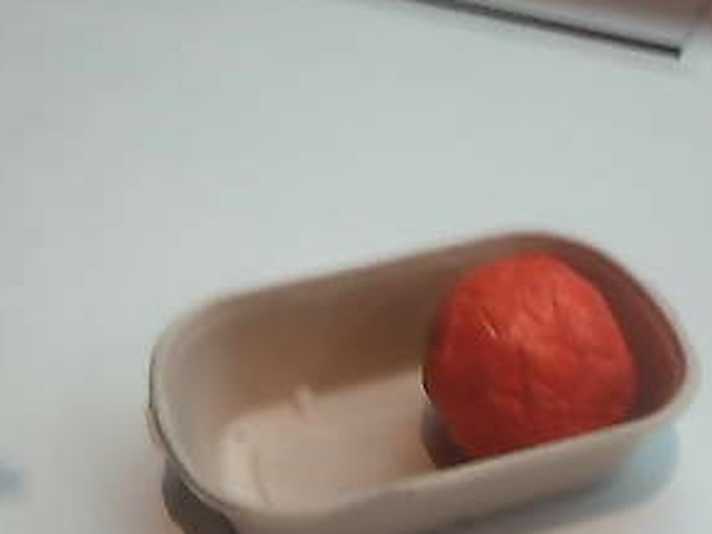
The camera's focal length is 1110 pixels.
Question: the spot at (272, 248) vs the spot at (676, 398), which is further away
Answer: spot at (272, 248)

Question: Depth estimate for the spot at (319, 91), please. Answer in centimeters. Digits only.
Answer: 62.7

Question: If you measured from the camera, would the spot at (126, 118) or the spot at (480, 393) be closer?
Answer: spot at (480, 393)

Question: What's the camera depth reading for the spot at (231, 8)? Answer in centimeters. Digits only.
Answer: 70.3

